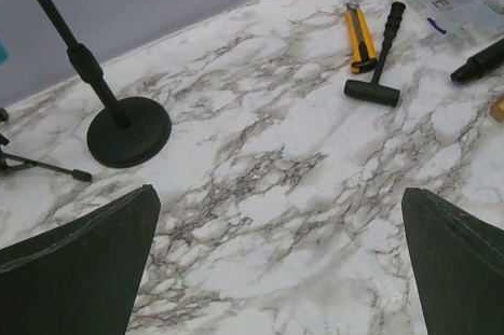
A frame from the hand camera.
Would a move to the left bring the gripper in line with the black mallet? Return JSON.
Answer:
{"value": false}
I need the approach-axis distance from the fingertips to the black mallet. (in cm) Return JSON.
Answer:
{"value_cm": 32.8}
